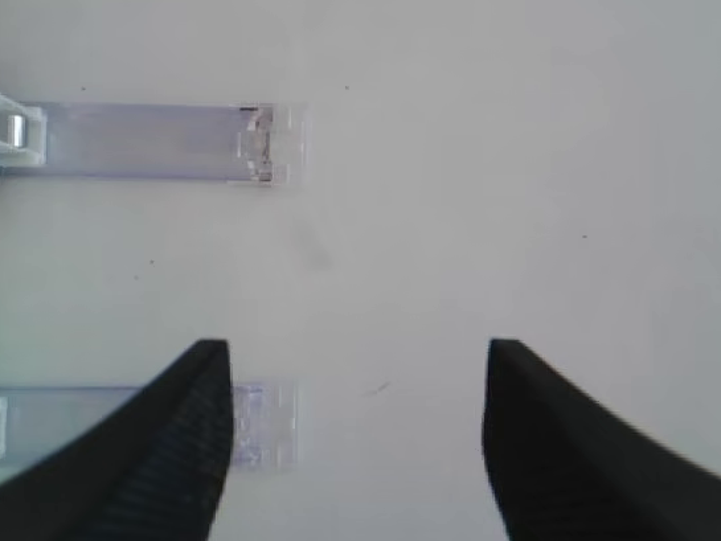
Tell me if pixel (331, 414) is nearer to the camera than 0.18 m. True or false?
false
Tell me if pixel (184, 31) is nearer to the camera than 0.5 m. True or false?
true
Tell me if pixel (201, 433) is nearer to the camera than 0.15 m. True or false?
true
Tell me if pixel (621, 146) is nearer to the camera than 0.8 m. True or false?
true
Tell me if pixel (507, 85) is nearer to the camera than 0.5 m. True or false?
true
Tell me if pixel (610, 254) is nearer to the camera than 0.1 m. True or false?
false
